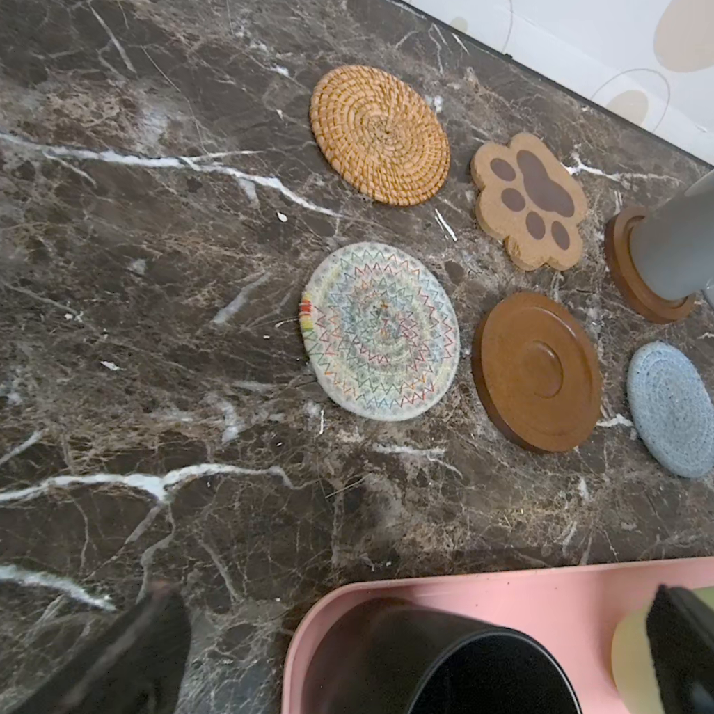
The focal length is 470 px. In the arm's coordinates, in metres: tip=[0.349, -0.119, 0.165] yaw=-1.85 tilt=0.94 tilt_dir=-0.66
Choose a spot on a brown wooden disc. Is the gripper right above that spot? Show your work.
Brown wooden disc: at (534, 357)
Where the gripper would land: (264, 583)
Gap right in the picture ~ 0.170 m
Gap up in the picture ~ 0.134 m
Picture right, in the arm's axes = (cos(yaw), sin(yaw)) = (cos(-1.85), sin(-1.85)) = (-0.276, -0.961)
Picture up, in the arm's axes = (-sin(yaw), cos(yaw)) = (0.961, -0.276)
Move = gap right * picture right + gap up * picture up = 0.170 * (-0.276, -0.961) + 0.134 * (0.961, -0.276) = (0.082, -0.200) m
New position = tip + move = (0.349, -0.119) + (0.082, -0.200) = (0.431, -0.319) m
Length of the move = sqrt(0.082**2 + (-0.200)**2) = 0.216 m
Lined up (within 0.02 m)? 0.216 >= 0.02, so no
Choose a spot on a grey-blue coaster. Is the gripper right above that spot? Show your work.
Grey-blue coaster: at (669, 397)
Where the gripper would land: (264, 583)
Gap right in the picture ~ 0.314 m
Gap up in the picture ~ 0.125 m
Picture right, in the arm's axes = (cos(yaw), sin(yaw)) = (cos(-1.85), sin(-1.85)) = (-0.276, -0.961)
Picture up, in the arm's axes = (-sin(yaw), cos(yaw)) = (0.961, -0.276)
Move = gap right * picture right + gap up * picture up = 0.314 * (-0.276, -0.961) + 0.125 * (0.961, -0.276) = (0.033, -0.336) m
New position = tip + move = (0.349, -0.119) + (0.033, -0.336) = (0.382, -0.455) m
Length of the move = sqrt(0.033**2 + (-0.336)**2) = 0.338 m
Lined up (within 0.02 m)? 0.338 >= 0.02, so no
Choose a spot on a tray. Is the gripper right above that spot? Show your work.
Tray: at (567, 606)
Where the gripper would land: (264, 583)
Gap right in the picture ~ 0.185 m
Gap up in the picture ~ -0.017 m
Picture right, in the arm's axes = (cos(yaw), sin(yaw)) = (cos(-1.85), sin(-1.85)) = (-0.276, -0.961)
Picture up, in the arm's axes = (-sin(yaw), cos(yaw)) = (0.961, -0.276)
Move = gap right * picture right + gap up * picture up = 0.185 * (-0.276, -0.961) + (-0.017) * (0.961, -0.276) = (-0.067, -0.173) m
New position = tip + move = (0.349, -0.119) + (-0.067, -0.173) = (0.282, -0.292) m
Length of the move = sqrt((-0.067)**2 + (-0.173)**2) = 0.186 m
Lined up (within 0.02 m)? 0.186 >= 0.02, so no
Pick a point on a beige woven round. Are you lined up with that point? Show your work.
Beige woven round: at (381, 139)
Where the gripper would land: (264, 583)
Gap right in the picture ~ 0.046 m
Gap up in the picture ~ 0.266 m
Picture right, in the arm's axes = (cos(yaw), sin(yaw)) = (cos(-1.85), sin(-1.85)) = (-0.276, -0.961)
Picture up, in the arm's axes = (-sin(yaw), cos(yaw)) = (0.961, -0.276)
Move = gap right * picture right + gap up * picture up = 0.046 * (-0.276, -0.961) + 0.266 * (0.961, -0.276) = (0.243, -0.118) m
New position = tip + move = (0.349, -0.119) + (0.243, -0.118) = (0.592, -0.237) m
Length of the move = sqrt(0.243**2 + (-0.118)**2) = 0.270 m
Lined up (within 0.02 m)? 0.270 >= 0.02, so no
